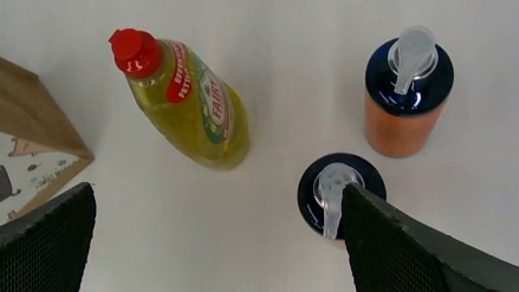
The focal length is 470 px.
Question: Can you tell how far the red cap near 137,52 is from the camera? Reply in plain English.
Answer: About 11.1 in.

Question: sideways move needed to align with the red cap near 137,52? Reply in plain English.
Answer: Roughly 2.0 in to the left.

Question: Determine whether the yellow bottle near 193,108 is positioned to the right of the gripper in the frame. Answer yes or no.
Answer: No.

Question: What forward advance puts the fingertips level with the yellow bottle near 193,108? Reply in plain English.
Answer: 5.7 in more.

